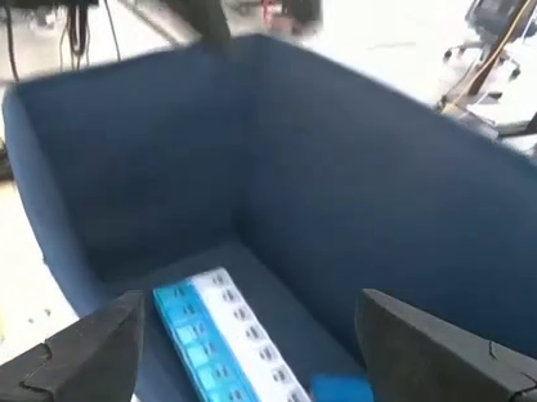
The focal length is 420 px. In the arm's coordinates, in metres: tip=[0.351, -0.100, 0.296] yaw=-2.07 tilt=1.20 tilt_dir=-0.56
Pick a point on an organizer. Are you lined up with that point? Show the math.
Organizer: at (227, 365)
Going straight down, the gripper lands: below the picture
Gap right in the picture ≈ 0.043 m
Gap up in the picture ≈ 0.145 m
Picture right, in the arm's axes = (cos(yaw), sin(yaw)) = (cos(-2.07), sin(-2.07)) = (-0.479, -0.878)
Picture up, in the arm's axes = (-sin(yaw), cos(yaw)) = (0.878, -0.479)
Move = gap right × picture right + gap up × picture up = 0.043 × (-0.479, -0.878) + 0.145 × (0.878, -0.479) = (0.107, -0.107) m
Target = tip + move = (0.351, -0.100) + (0.107, -0.107) = (0.458, -0.207) m
Distance to move = √(0.107² + (-0.107)²) = 0.151 m
Lined up (within 0.02 m)? 0.151 ≥ 0.02, so no
